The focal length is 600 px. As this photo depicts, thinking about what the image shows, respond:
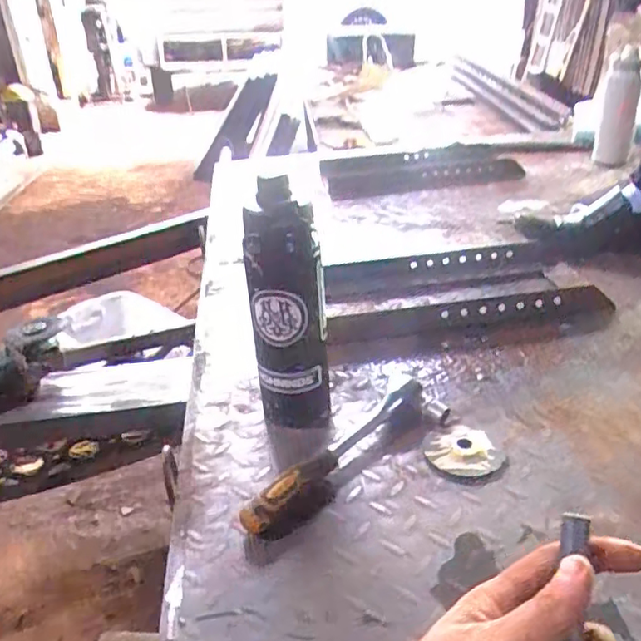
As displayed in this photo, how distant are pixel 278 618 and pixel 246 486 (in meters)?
0.147

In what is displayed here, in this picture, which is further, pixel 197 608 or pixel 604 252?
pixel 604 252

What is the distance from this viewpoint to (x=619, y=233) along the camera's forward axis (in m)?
0.987

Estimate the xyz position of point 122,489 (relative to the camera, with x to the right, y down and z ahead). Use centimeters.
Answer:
(-67.1, 57.3, 204.5)

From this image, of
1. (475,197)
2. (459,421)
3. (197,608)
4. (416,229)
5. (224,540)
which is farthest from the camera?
(475,197)

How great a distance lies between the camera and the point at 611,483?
0.549m

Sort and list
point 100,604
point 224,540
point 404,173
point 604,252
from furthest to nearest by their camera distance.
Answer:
point 100,604 → point 404,173 → point 604,252 → point 224,540

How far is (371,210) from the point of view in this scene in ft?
4.171

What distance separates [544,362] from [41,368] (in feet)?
2.292

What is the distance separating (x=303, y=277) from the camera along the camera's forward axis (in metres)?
0.575

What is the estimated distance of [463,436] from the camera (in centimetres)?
62.0

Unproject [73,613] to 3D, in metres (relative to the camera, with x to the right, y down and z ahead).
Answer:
(-0.682, 0.808, 1.663)

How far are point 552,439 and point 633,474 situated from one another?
79 millimetres

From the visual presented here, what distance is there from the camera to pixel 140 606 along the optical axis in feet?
5.512

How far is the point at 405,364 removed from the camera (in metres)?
0.745

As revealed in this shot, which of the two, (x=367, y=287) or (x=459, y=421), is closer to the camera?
(x=459, y=421)

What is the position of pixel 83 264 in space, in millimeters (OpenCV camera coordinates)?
(-557, -131, 1421)

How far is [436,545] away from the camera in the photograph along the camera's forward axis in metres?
0.504

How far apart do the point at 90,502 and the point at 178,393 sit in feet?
4.447

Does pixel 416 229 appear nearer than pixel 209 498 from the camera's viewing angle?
No

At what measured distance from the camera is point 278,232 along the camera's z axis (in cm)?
54.1

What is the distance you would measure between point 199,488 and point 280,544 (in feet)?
0.354

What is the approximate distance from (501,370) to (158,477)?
160.1 centimetres
